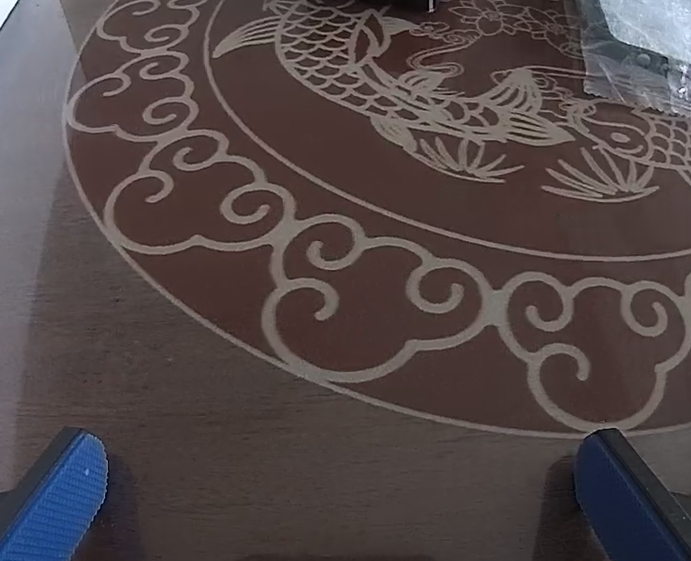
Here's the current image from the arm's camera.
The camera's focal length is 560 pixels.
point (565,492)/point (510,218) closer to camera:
point (565,492)
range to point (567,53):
20.1cm
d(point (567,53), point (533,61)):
1.9cm
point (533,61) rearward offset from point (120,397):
7.3cm
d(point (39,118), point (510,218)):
16.6cm
